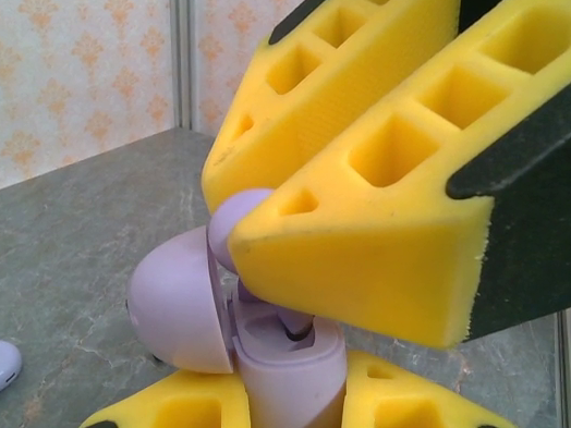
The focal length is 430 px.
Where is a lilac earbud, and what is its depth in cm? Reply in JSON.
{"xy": [235, 208], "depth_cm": 7.1}
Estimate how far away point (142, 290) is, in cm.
7.2
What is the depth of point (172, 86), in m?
0.873
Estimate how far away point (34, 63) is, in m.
0.612
